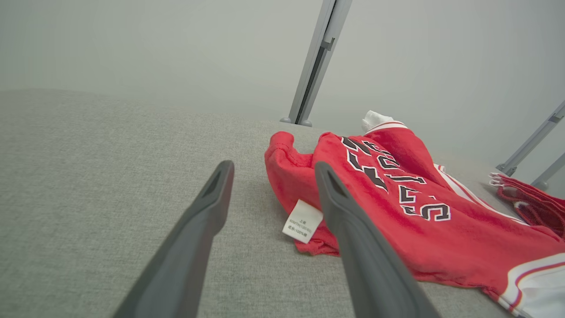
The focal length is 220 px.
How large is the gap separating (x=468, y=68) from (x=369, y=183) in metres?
0.735

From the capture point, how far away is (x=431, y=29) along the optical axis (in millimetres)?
615

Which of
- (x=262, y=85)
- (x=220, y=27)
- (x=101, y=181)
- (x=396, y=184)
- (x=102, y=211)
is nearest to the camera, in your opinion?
(x=102, y=211)

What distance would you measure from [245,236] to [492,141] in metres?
1.151

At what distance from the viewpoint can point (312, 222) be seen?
18.5 centimetres

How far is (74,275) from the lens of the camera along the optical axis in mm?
135

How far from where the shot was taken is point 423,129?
0.809m

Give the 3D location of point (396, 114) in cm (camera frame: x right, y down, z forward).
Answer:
(40.3, -12.8, 76.0)

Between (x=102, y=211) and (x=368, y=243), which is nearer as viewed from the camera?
(x=368, y=243)

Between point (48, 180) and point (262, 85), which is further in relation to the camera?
point (262, 85)

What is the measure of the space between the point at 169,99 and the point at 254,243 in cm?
59.6

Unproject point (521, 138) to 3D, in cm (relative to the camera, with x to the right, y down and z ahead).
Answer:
(104.2, -4.8, 88.9)

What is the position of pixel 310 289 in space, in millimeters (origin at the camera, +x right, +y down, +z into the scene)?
(22, 109, 166)

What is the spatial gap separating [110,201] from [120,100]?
0.803 ft

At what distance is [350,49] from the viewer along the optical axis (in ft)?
2.055

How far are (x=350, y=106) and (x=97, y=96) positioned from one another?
66.3 cm

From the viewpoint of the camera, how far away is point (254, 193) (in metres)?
0.232

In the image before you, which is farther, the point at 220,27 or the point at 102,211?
the point at 220,27

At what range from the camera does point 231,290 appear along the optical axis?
0.152 metres

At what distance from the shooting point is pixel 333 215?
0.262ft

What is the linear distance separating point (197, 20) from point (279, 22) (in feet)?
0.679

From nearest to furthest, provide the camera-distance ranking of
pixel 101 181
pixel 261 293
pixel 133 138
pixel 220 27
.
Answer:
1. pixel 261 293
2. pixel 101 181
3. pixel 133 138
4. pixel 220 27

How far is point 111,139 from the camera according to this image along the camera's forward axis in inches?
10.08
